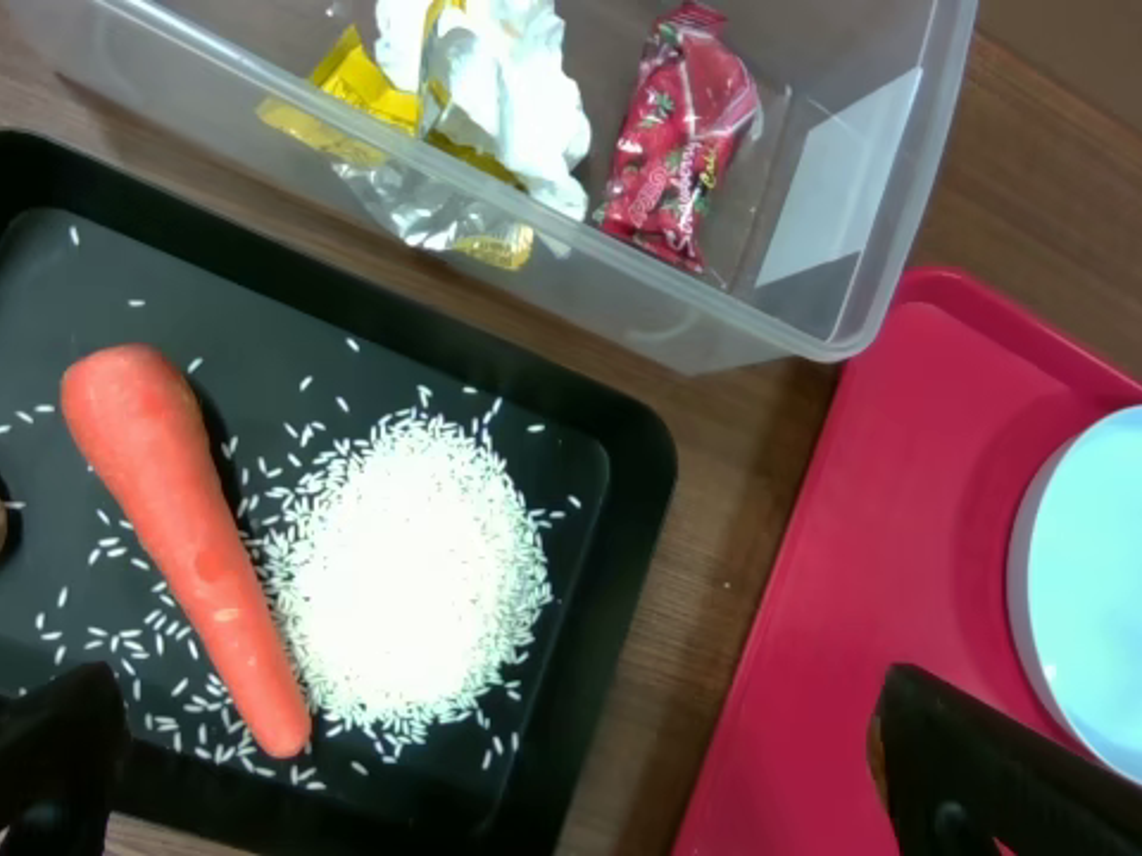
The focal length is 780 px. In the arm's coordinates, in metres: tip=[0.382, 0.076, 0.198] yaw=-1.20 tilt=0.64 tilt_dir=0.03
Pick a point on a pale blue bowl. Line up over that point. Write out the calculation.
Pale blue bowl: at (1136, 574)
Spot straight below the gripper: (369, 591)
Offset right in the picture ≈ 0.388 m
Offset up in the picture ≈ 0.006 m
Picture right, in the arm's axes = (cos(yaw), sin(yaw)) = (cos(-1.20), sin(-1.20)) = (0.362, -0.932)
Picture up, in the arm's axes = (-sin(yaw), cos(yaw)) = (0.932, 0.362)
Move = offset right × picture right + offset up × picture up = 0.388 × (0.362, -0.932) + 0.006 × (0.932, 0.362) = (0.146, -0.359) m
Target = tip + move = (0.382, 0.076) + (0.146, -0.359) = (0.528, -0.283) m
Distance to move = √(0.146² + (-0.359)²) = 0.388 m
Lined up to begin with (within 0.02 m)? 0.388 ≥ 0.02, so no
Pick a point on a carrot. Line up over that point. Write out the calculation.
Carrot: at (132, 412)
Spot straight below the gripper: (369, 591)
Offset right in the picture ≈ -0.079 m
Offset up in the picture ≈ 0.059 m
Picture right, in the arm's axes = (cos(yaw), sin(yaw)) = (cos(-1.20), sin(-1.20)) = (0.362, -0.932)
Picture up, in the arm's axes = (-sin(yaw), cos(yaw)) = (0.932, 0.362)
Move = offset right × picture right + offset up × picture up = -0.079 × (0.362, -0.932) + 0.059 × (0.932, 0.362) = (0.026, 0.095) m
Target = tip + move = (0.382, 0.076) + (0.026, 0.095) = (0.408, 0.171) m
Distance to move = √(0.026² + 0.095²) = 0.098 m
Lined up to begin with (within 0.02 m)? 0.098 ≥ 0.02, so no
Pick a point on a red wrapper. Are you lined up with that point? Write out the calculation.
Red wrapper: at (691, 110)
Spot straight below the gripper: (369, 591)
Offset right in the picture ≈ 0.123 m
Offset up in the picture ≈ 0.199 m
Picture right, in the arm's axes = (cos(yaw), sin(yaw)) = (cos(-1.20), sin(-1.20)) = (0.362, -0.932)
Picture up, in the arm's axes = (-sin(yaw), cos(yaw)) = (0.932, 0.362)
Move = offset right × picture right + offset up × picture up = 0.123 × (0.362, -0.932) + 0.199 × (0.932, 0.362) = (0.230, -0.043) m
Target = tip + move = (0.382, 0.076) + (0.230, -0.043) = (0.612, 0.033) m
Distance to move = √(0.230² + (-0.043)²) = 0.234 m
Lined up (within 0.02 m)? 0.234 ≥ 0.02, so no
